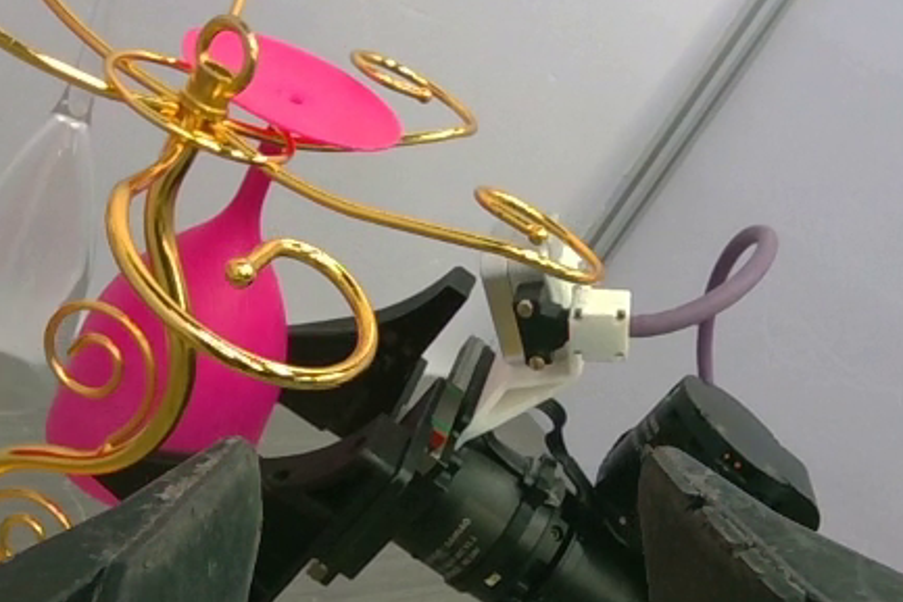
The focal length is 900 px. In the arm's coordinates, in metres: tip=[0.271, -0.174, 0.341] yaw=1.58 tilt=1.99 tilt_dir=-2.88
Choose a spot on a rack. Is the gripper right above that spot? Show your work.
Rack: pixel (153, 244)
Going straight down, the gripper lands: below the picture
Error right in the picture ≈ -0.078 m
Error up in the picture ≈ 0.128 m
Picture right, in the arm's axes = (cos(yaw), sin(yaw)) = (cos(1.58), sin(1.58)) = (-0.009, 1.000)
Picture up, in the arm's axes = (-sin(yaw), cos(yaw)) = (-1.000, -0.009)
Move = error right × picture right + error up × picture up = -0.078 × (-0.009, 1.000) + 0.128 × (-1.000, -0.009) = (-0.127, -0.079) m
Target = tip + move = (0.271, -0.174) + (-0.127, -0.079) = (0.144, -0.253) m
Length of the move = √((-0.127)² + (-0.079)²) = 0.150 m
Lined up (within 0.02 m)? 0.150 ≥ 0.02, so no
